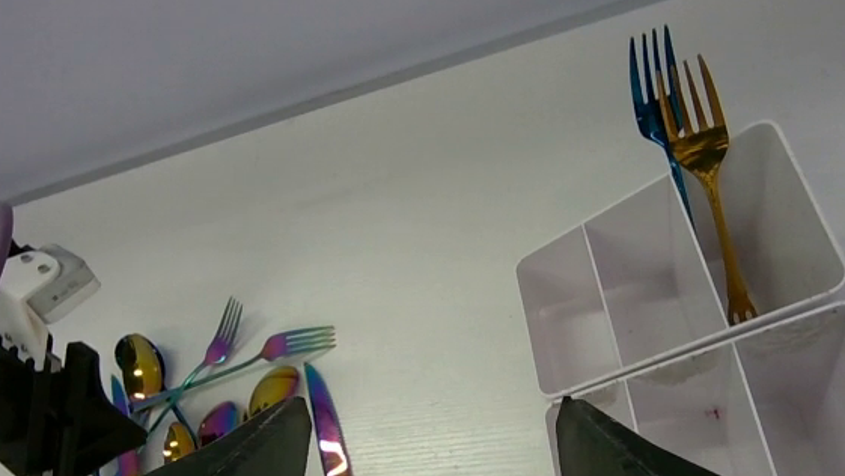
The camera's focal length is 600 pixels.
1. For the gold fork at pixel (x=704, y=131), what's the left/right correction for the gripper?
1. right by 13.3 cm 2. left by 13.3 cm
1. right by 13.3 cm
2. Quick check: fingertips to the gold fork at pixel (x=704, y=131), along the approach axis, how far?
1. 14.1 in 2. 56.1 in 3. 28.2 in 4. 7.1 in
4. 7.1 in
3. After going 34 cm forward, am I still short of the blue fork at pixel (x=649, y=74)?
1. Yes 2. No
2. No
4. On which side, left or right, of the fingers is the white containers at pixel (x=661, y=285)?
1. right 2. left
1. right
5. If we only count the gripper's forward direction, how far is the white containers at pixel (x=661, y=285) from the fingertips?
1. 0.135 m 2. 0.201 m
2. 0.201 m
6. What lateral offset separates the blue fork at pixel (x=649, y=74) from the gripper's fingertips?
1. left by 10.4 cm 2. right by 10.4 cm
2. right by 10.4 cm
